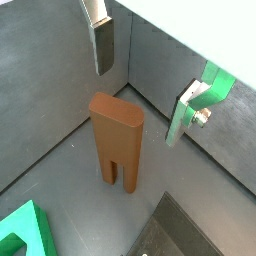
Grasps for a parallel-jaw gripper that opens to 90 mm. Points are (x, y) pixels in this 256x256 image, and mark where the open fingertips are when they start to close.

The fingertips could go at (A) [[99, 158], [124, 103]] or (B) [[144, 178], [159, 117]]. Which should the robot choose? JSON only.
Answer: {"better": "A", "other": "slips"}

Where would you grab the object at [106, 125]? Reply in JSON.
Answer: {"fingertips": [[84, 121], [152, 142]]}

